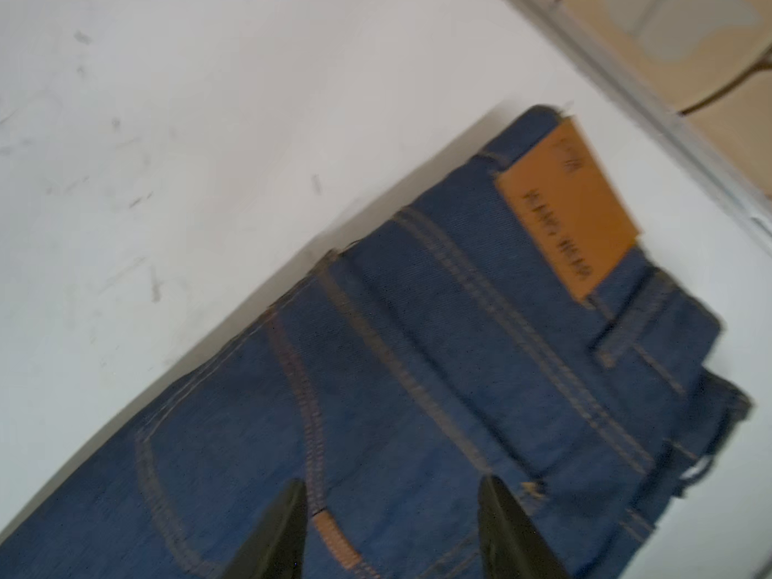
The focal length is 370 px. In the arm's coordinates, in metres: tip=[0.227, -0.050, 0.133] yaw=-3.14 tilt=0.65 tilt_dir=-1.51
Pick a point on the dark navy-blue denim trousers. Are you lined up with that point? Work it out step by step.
Dark navy-blue denim trousers: pixel (430, 369)
Where the gripper would land, going straight down: (395, 432)
Error right in the picture ≈ 0.018 m
Error up in the picture ≈ 0.028 m
Picture right, in the arm's axes = (cos(yaw), sin(yaw)) = (cos(-3.14), sin(-3.14)) = (-1.000, -0.002)
Picture up, in the arm's axes = (-sin(yaw), cos(yaw)) = (0.002, -1.000)
Move = error right × picture right + error up × picture up = 0.018 × (-1.000, -0.002) + 0.028 × (0.002, -1.000) = (-0.018, -0.028) m
New position = tip + move = (0.227, -0.050) + (-0.018, -0.028) = (0.209, -0.078) m
Distance to move = √((-0.018)² + (-0.028)²) = 0.033 m
Lined up (within 0.02 m)? 0.033 ≥ 0.02, so no
